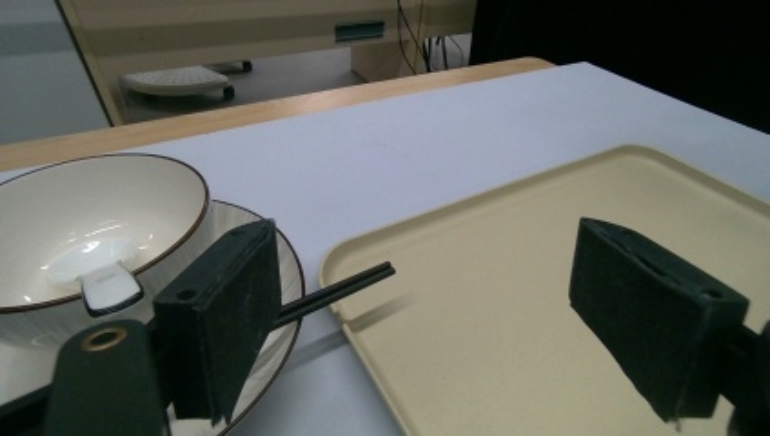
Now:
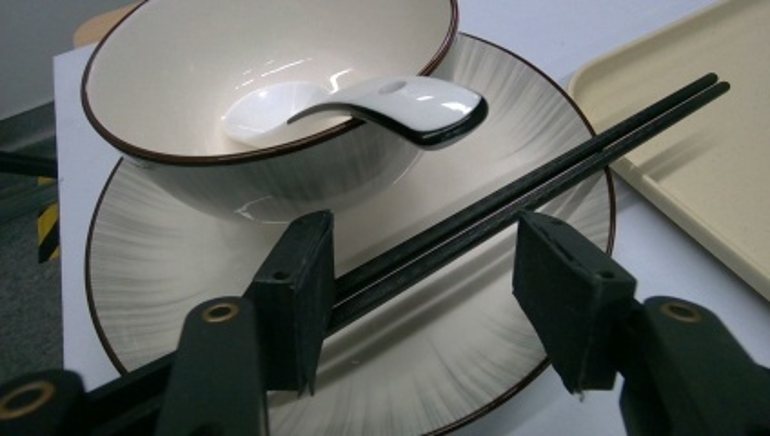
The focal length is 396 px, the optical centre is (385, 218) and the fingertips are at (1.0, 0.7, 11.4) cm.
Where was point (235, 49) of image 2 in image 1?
[67, 217]
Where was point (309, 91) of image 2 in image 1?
[124, 247]
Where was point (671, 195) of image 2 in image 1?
[360, 346]
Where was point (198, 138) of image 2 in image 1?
[21, 284]
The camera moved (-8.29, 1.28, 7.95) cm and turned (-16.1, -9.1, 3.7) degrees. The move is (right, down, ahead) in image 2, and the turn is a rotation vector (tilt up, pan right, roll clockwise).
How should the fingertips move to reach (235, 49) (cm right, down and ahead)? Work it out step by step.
Same point in image 1: (67, 217)
Lens distortion: small
Corrected for the turn = (67, 217) rotated by (16.1, 9.1, -3.7) degrees = (149, 126)
Shift in x = 149 - 235 = -86 px
Pixels from centre = 149 - 385 = -236 px
Depth = (focal length * move right - pixels from centre * move ahead) / shift = (396 * (-8.29) - (-236) * 7.95) / (-86) = (-3282.84 - (-1876.2)) / (-86) = -1406.64 / (-86) = 16.4 cm
Right of the camera = (x - centre x) * depth / focal length = (235 - 385) * 16.4 / 396 = -6.2 cm
Down from the camera = (y - centre y) * depth / focal length = (49 - 218) * 16.4 / 396 = -7.0 cm
Offset = (right, down, depth) - fingertips = (-6.2, -7.0, 16.4) - (1.0, 0.7, 11.4) = (-7.2, -7.7, 5.0) cm
Between the fingers? no
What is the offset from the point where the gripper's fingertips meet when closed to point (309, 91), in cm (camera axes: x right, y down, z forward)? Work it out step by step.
Same point in image 1: (124, 247)
Lens distortion: small
Corrected for the turn = (124, 247) rotated by (16.1, 9.1, -3.7) degrees = (203, 150)
Shift in x = 203 - 309 = -106 px
Pixels from centre = 203 - 385 = -182 px
Depth = (focal length * move right - pixels from centre * move ahead) / shift = (396 * (-8.29) - (-182) * 7.95) / (-106) = (-3282.84 - (-1446.9)) / (-106) = -1835.94 / (-106) = 17.3 cm
Right of the camera = (x - centre x) * depth / focal length = (309 - 385) * 17.3 / 396 = -3.3 cm
Down from the camera = (y - centre y) * depth / focal length = (91 - 218) * 17.3 / 396 = -5.5 cm
Offset = (right, down, depth) - fingertips = (-3.3, -5.5, 17.3) - (1.0, 0.7, 11.4) = (-4.3, -6.2, 5.9) cm
Between the fingers? no
